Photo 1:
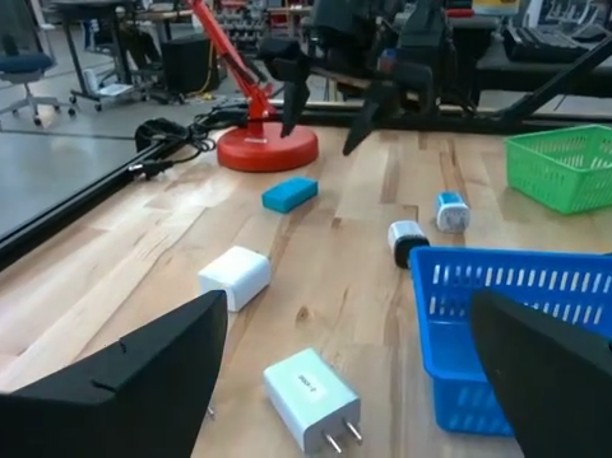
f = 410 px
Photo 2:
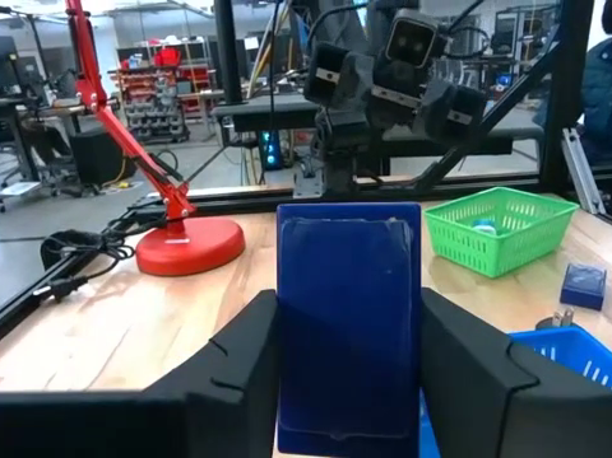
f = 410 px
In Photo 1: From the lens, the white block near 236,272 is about 12.1 inches away.
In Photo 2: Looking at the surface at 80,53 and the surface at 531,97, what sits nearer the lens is the surface at 80,53.
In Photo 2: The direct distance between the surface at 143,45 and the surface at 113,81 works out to 21.9 inches.
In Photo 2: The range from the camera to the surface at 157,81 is 187.5 inches.
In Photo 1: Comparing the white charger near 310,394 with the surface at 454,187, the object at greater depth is the surface at 454,187.
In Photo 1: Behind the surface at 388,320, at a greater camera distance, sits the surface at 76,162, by 106.7 inches.
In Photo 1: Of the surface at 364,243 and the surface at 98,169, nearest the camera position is the surface at 364,243.
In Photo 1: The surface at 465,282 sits 11.1 inches from the camera.
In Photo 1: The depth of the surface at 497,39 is 41.0 inches.
